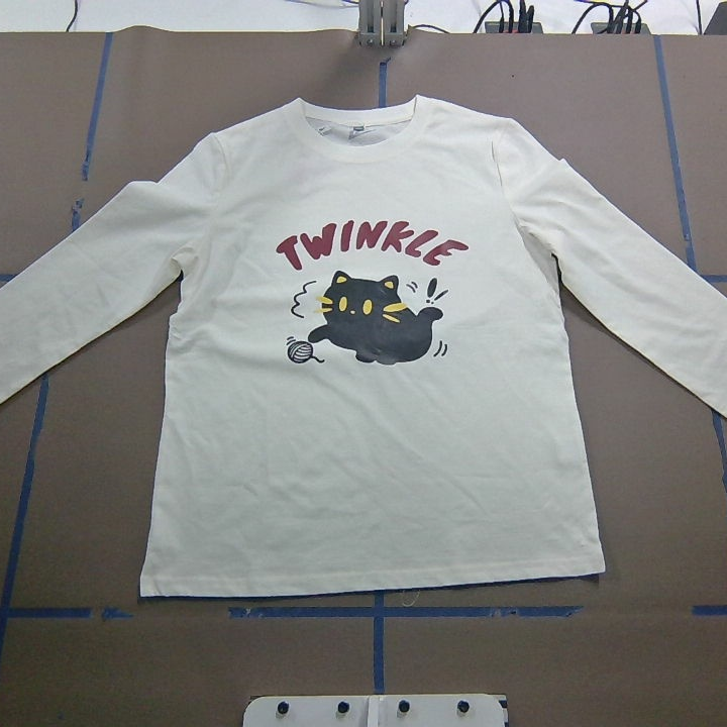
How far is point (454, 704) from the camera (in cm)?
71.7
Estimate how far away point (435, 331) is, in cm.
86.2
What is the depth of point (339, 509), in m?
0.79
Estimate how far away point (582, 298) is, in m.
0.88
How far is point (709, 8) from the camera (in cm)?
118.5
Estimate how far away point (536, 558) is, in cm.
77.9
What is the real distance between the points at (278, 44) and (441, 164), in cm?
31.5
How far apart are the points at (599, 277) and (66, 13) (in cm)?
99.3
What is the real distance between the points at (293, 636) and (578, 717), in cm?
30.6
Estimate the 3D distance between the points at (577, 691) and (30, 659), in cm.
57.0
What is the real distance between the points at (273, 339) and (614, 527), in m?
0.45
